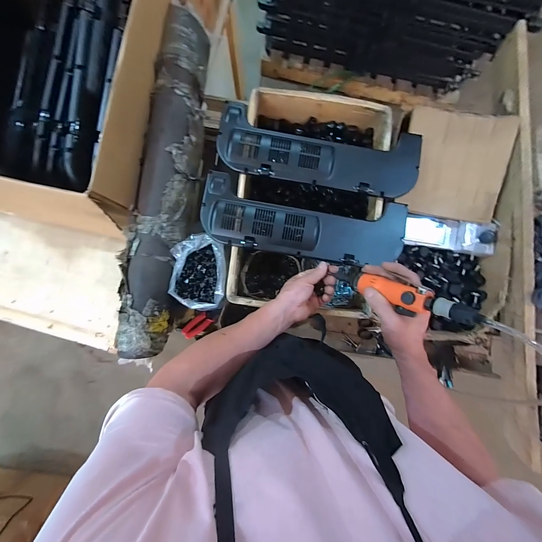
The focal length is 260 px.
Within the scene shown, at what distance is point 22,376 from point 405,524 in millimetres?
1952

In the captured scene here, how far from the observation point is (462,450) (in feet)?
1.270

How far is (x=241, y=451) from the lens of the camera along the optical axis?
0.837 ft

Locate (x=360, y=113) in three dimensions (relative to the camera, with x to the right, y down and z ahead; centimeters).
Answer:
(22.2, -38.9, 64.5)

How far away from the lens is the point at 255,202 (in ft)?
1.998

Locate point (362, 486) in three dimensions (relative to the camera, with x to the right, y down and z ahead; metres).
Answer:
(0.088, 0.207, 0.250)

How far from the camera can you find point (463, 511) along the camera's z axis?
23.5 cm

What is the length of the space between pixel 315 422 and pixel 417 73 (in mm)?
1883

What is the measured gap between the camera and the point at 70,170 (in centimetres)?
54.3

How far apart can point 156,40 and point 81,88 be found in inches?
8.58

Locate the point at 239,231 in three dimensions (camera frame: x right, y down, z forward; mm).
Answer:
(-72, -90, 602)

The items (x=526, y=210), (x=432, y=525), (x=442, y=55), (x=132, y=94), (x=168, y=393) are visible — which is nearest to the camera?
(x=432, y=525)

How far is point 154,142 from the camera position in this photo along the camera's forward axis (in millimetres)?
617

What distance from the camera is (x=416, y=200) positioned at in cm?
69.4

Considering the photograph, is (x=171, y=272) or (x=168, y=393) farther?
(x=171, y=272)

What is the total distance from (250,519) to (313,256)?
0.476m

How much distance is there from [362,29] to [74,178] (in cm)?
140.5

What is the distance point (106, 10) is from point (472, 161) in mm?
903

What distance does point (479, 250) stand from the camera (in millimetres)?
706

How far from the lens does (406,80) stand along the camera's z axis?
1.446m

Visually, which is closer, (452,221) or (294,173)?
(294,173)

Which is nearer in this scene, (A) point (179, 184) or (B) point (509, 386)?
(A) point (179, 184)

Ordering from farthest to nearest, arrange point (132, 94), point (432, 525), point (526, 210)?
1. point (526, 210)
2. point (132, 94)
3. point (432, 525)
